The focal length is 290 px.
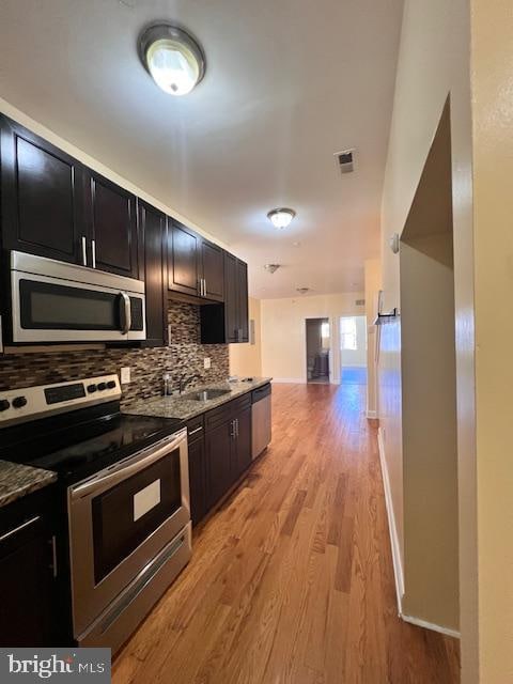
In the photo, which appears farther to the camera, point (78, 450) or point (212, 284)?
point (212, 284)

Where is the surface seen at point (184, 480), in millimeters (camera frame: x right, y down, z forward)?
(-457, 877, 1827)

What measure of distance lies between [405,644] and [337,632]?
301mm

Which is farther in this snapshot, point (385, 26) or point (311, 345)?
point (311, 345)

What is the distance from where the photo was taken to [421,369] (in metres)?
1.42

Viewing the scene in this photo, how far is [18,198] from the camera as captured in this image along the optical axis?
129 centimetres

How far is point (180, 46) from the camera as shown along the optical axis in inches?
51.0

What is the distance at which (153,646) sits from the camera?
133 cm

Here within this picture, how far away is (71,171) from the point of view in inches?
60.4

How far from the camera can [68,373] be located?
1.78m

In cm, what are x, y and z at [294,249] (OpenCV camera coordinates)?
(57, -139, 434)

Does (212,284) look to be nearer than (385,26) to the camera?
No

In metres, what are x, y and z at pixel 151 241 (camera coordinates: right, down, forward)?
(-0.78, -0.74, 2.12)

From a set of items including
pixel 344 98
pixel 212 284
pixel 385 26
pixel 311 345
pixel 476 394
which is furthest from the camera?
pixel 311 345

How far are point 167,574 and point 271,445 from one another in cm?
230

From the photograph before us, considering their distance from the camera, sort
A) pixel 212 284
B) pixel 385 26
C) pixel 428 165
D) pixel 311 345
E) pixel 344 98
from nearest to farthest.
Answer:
pixel 428 165 < pixel 385 26 < pixel 344 98 < pixel 212 284 < pixel 311 345

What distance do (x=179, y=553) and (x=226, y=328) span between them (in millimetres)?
2027

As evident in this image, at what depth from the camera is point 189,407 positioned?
7.11ft

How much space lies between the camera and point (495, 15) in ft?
1.63

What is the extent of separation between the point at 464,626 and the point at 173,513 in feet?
4.92

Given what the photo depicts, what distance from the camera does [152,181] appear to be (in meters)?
2.40

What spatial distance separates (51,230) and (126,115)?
865mm

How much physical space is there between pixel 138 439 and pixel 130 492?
24 centimetres
